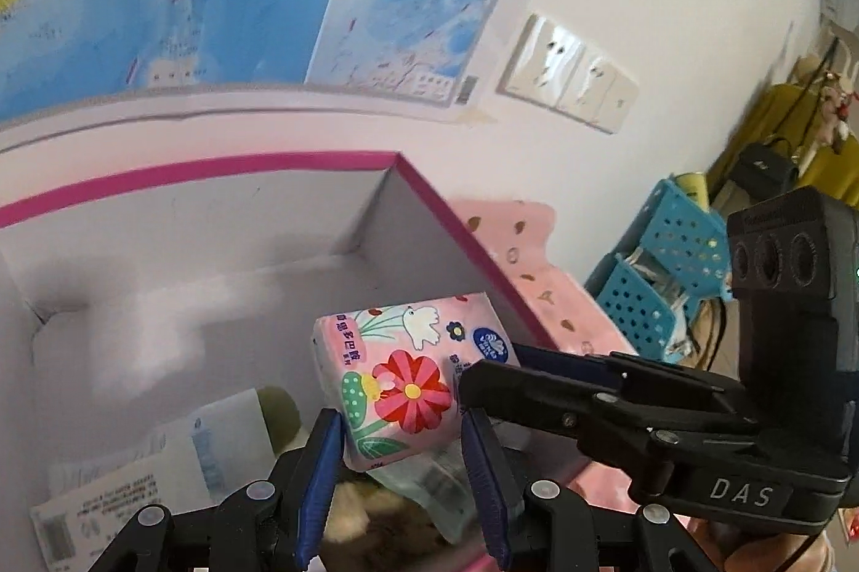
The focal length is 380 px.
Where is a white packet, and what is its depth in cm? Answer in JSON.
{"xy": [229, 433], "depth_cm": 13.4}
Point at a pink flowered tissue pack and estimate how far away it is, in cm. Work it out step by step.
Pixel: (390, 365)
Edge pixels: (398, 305), (442, 446)
Apparent size = √((442 - 398)² + (446 - 305)²) = 148 px
True size ≈ 5.3 cm
Distance from the camera = focal length · true size / apparent size = 380 · 5.3 / 148 = 13.6 cm
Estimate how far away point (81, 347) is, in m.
0.188
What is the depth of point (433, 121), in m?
0.293
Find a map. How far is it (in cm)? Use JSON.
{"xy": [322, 20], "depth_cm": 17.8}
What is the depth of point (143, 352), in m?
0.209
